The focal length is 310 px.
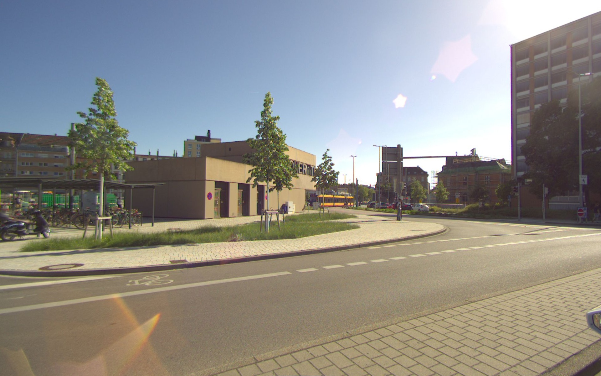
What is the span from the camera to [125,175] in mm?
26745

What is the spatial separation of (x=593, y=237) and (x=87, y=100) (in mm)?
19354

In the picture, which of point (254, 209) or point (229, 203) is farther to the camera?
point (254, 209)

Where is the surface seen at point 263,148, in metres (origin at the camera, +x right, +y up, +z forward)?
(-1.70, 1.72, 13.15)

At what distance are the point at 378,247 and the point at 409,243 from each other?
4.93 feet

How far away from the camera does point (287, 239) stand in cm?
1064

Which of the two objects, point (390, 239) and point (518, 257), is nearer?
point (518, 257)

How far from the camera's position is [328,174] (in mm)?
26958

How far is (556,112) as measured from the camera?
1674 inches

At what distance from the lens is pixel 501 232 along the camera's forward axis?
13563mm

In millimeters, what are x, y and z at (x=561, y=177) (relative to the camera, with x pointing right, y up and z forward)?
(36256, 1728, 43231)

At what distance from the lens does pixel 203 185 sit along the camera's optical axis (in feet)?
76.0

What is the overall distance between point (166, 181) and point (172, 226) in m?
10.2

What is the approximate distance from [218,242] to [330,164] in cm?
1805

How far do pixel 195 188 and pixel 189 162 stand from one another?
6.79 ft

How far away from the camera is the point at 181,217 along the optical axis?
22627 mm

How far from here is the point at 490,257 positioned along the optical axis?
7714 mm

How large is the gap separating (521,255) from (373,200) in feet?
180

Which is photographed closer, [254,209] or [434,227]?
[434,227]

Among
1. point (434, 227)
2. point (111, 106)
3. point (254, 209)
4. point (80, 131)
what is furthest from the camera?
point (254, 209)

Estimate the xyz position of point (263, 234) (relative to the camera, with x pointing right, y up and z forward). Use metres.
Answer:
(-1.55, -1.66, 12.04)

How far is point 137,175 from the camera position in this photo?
2612 centimetres

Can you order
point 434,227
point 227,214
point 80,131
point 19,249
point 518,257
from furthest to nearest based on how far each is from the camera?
point 227,214
point 434,227
point 80,131
point 19,249
point 518,257
